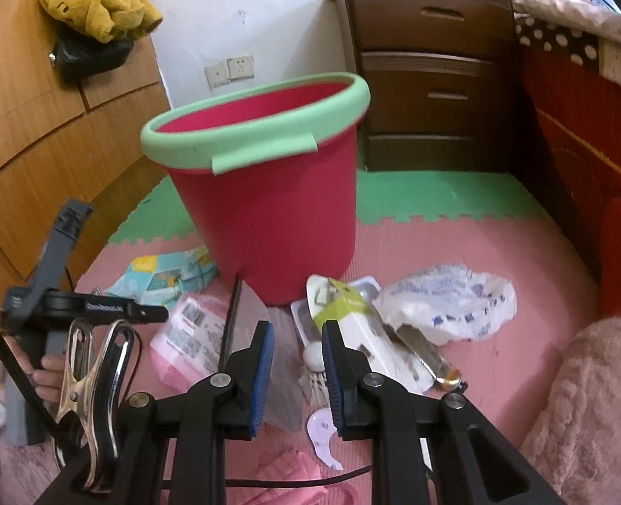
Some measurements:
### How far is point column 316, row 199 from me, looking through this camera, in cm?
24.6 centimeters

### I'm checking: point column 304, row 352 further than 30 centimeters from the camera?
no

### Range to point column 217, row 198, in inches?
8.7 inches

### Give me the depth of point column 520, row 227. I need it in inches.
16.3 inches

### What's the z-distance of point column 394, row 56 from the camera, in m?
0.428 meters

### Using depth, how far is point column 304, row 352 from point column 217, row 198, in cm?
15.5 centimeters

